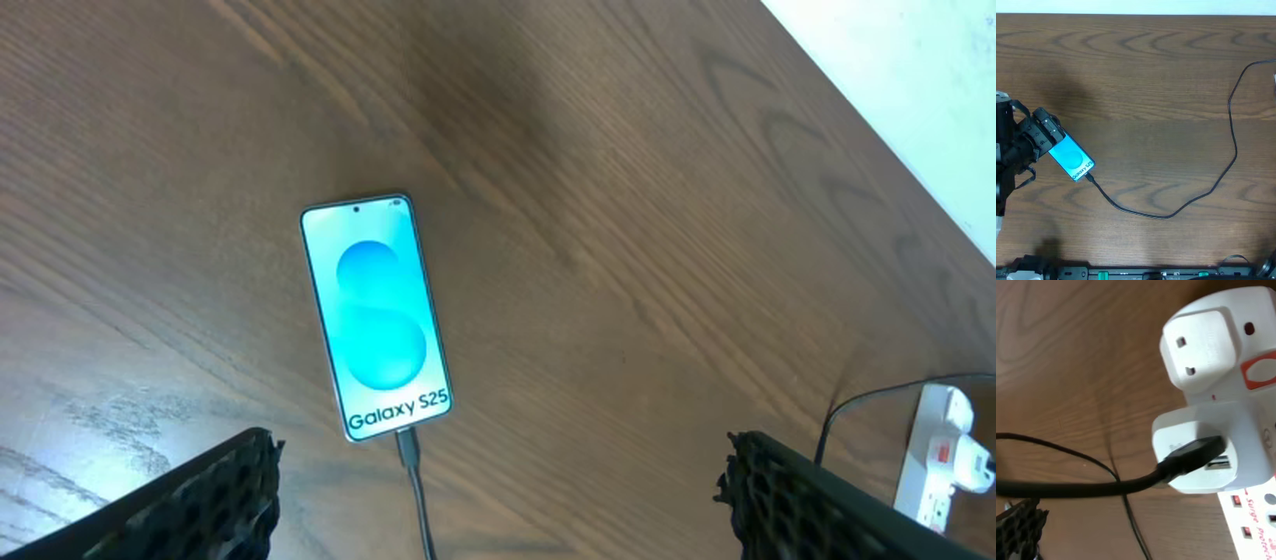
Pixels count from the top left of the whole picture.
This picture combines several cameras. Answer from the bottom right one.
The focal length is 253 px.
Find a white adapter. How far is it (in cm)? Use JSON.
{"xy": [1250, 447], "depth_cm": 11.3}
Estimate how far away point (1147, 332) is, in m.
0.20
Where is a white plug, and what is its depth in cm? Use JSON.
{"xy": [1200, 338], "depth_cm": 14.3}
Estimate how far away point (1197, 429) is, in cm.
12.6
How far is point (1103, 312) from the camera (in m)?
0.23
